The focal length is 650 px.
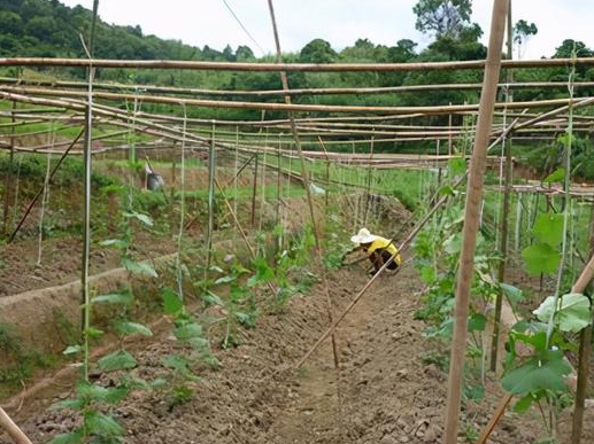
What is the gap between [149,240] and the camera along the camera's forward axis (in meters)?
11.8

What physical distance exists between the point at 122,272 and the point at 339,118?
369 cm

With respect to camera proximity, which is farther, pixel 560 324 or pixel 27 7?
pixel 27 7

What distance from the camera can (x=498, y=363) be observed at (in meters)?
6.03

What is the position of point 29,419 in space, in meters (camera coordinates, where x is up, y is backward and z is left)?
(-1.33, -4.44, 1.80)

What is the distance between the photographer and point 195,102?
461 centimetres

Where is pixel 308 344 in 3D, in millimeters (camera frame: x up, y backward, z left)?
(-1460, -7766, -137)

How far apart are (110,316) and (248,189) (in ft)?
28.4

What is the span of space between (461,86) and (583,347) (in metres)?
1.65

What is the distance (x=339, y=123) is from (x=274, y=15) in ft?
13.1

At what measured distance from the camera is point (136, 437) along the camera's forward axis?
394 centimetres

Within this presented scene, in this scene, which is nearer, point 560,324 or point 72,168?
point 560,324

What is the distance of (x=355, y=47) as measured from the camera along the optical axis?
17.1 m

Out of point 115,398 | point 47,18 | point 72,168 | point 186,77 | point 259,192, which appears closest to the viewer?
point 115,398

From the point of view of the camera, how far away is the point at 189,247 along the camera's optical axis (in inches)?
371

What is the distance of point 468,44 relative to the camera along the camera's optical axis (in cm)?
954

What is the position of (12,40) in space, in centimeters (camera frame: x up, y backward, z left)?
(267, -964, 419)

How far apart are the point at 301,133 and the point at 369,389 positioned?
12.3ft

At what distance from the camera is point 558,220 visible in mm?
2633

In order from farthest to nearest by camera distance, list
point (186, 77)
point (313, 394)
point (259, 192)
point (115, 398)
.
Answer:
point (186, 77) → point (259, 192) → point (313, 394) → point (115, 398)

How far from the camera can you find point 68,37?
8317mm

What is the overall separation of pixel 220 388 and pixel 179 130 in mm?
2827

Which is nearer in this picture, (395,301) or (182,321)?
(182,321)
